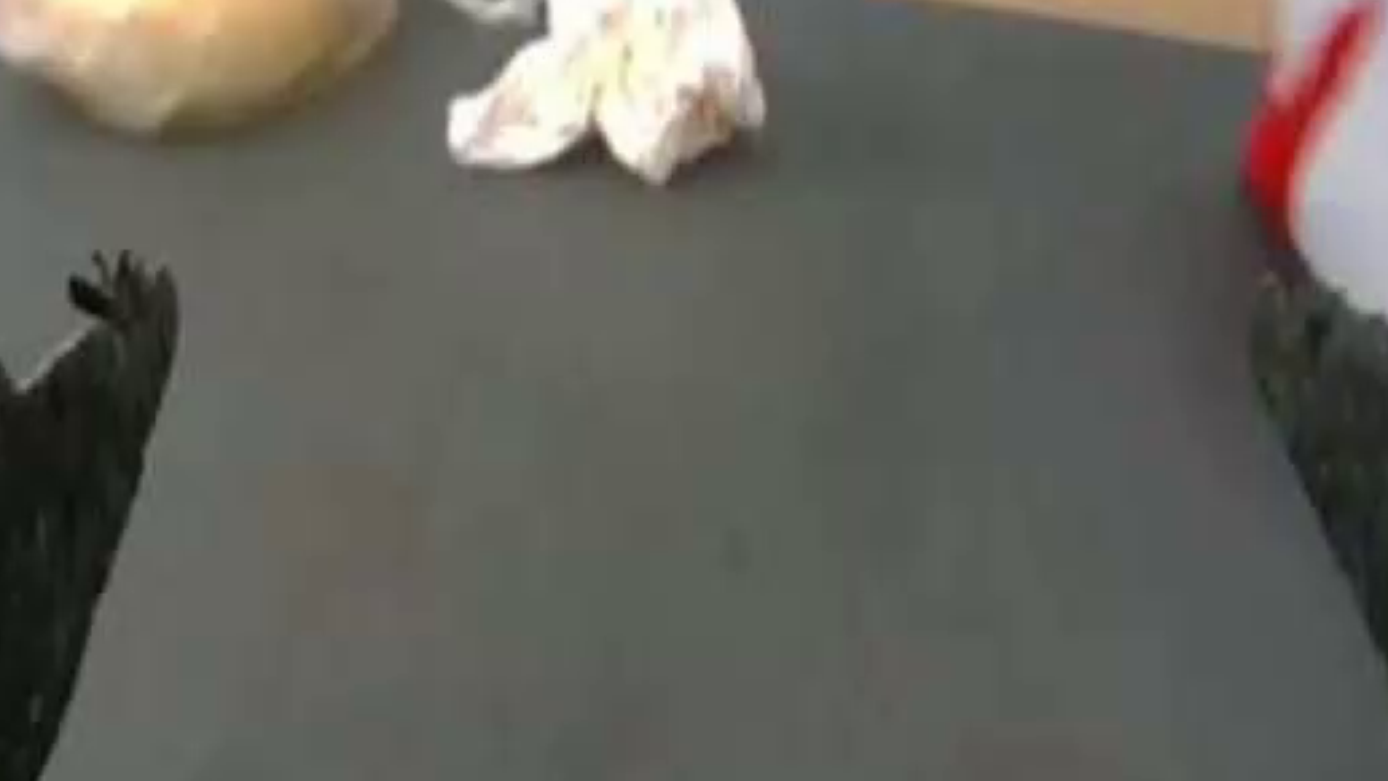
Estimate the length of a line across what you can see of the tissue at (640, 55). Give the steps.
True size ≈ 5.4 cm
Opposite edges: (546, 16), (764, 106)
Size in the image = sqrt((764 - 546)^2 + (106 - 16)^2) = 236 px
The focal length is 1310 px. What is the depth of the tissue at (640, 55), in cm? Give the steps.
Distance = focal length * true size / size in the image = 1310 * 5.4 / 236 = 30.0 cm
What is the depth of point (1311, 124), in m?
0.241
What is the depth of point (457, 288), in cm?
26.1
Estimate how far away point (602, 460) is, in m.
0.228
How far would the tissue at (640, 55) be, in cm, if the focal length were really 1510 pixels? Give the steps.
Distance = focal length * true size / size in the image = 1510 * 5.4 / 236 = 34.6 cm
